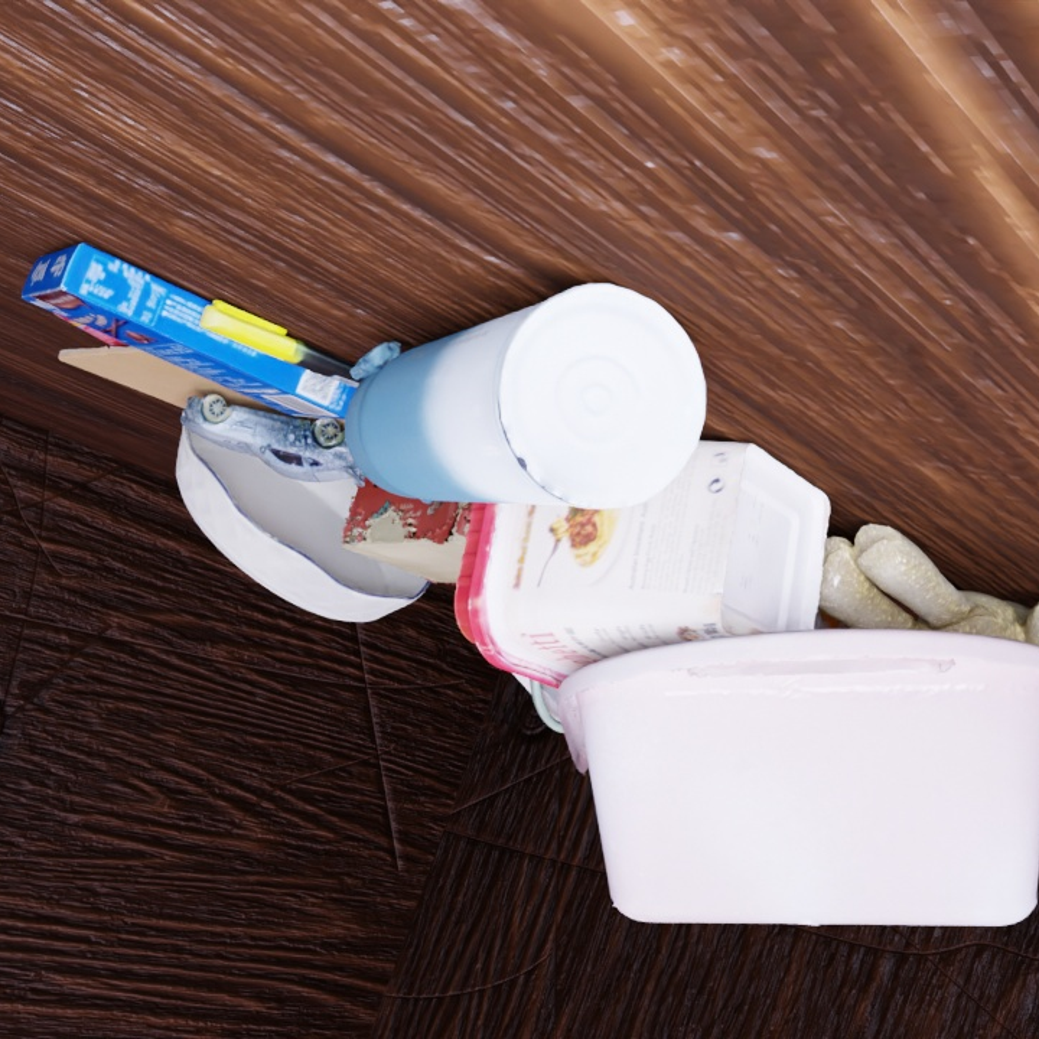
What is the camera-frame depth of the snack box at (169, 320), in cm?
66.0
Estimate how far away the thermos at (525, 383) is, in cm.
47.2
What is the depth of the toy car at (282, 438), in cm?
80.8
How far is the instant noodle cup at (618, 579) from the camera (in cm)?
56.1
